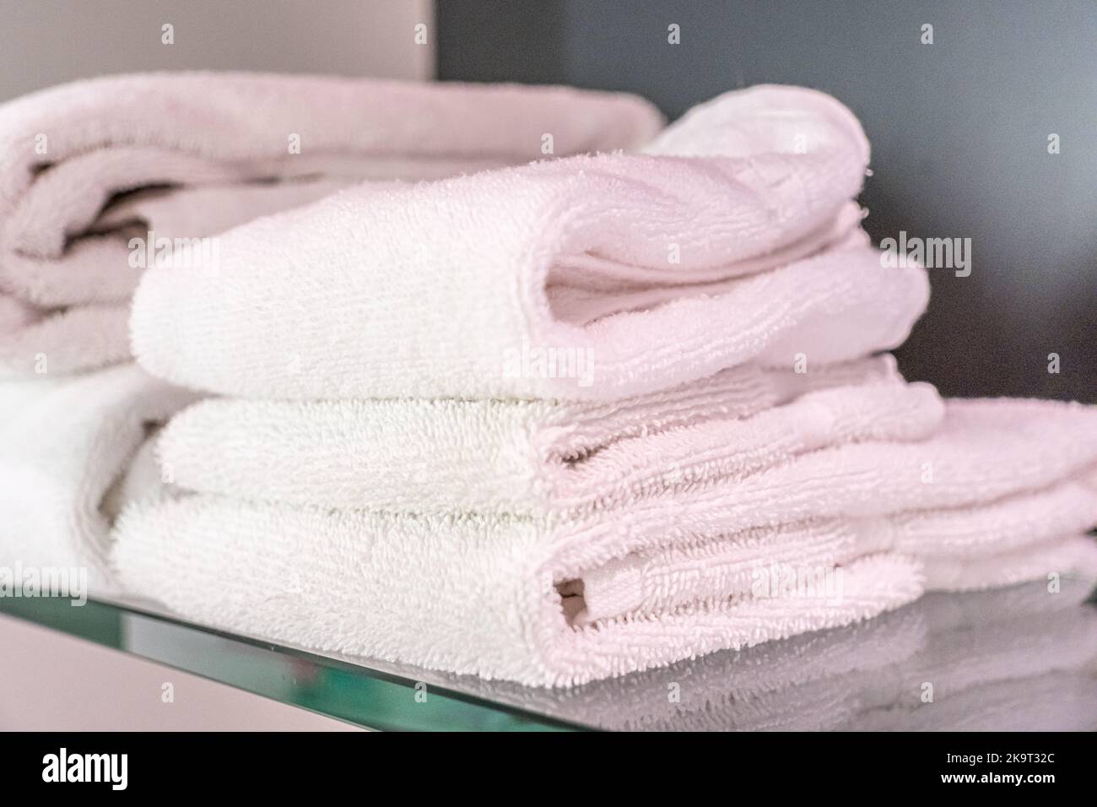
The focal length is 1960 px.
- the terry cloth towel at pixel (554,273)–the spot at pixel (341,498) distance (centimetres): 9
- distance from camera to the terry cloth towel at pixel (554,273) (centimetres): 56
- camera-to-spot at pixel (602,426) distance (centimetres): 55
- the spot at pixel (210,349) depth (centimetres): 62
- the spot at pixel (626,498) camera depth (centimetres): 55
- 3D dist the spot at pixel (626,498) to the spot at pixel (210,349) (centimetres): 15
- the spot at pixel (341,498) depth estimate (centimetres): 58
